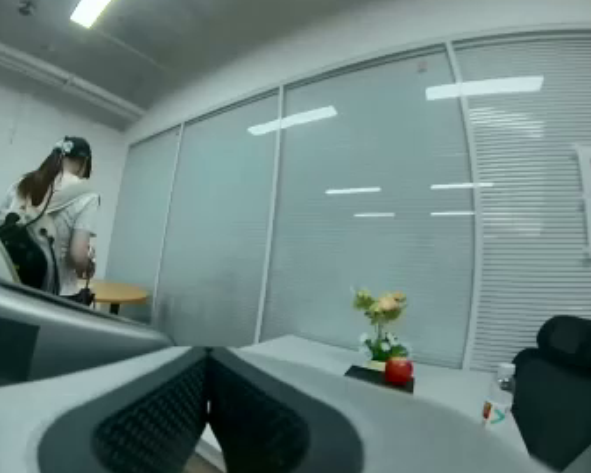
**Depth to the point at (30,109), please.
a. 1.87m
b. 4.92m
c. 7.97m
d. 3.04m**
a

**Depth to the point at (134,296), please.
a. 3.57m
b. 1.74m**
b

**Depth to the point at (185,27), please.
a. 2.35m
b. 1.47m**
a

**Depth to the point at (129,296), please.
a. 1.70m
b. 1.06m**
a

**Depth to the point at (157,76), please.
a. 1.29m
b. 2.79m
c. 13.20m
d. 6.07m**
b

